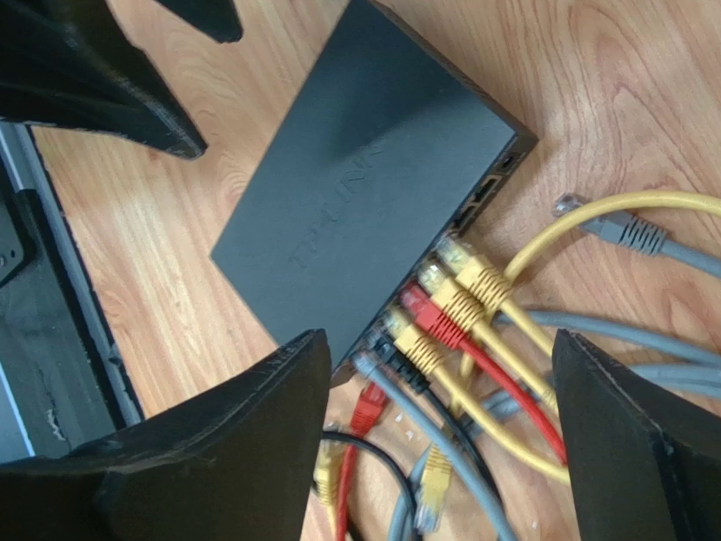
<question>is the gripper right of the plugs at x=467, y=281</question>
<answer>No</answer>
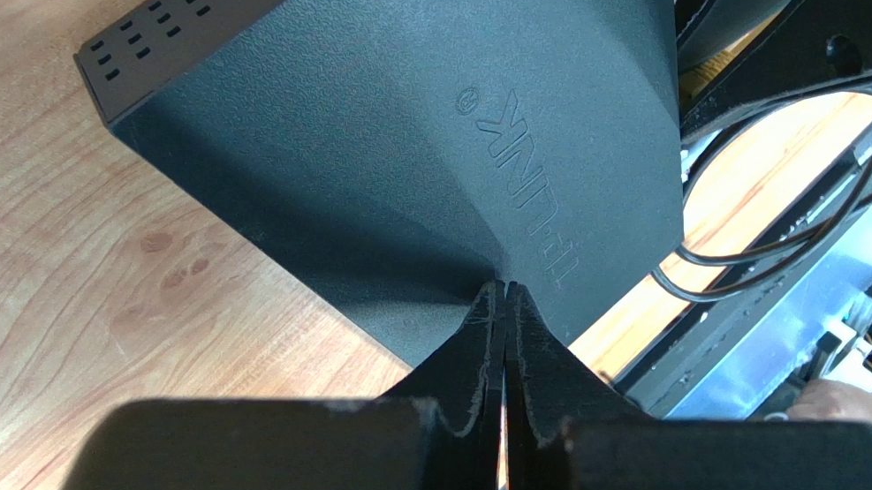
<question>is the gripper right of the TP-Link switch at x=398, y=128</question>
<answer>Yes</answer>
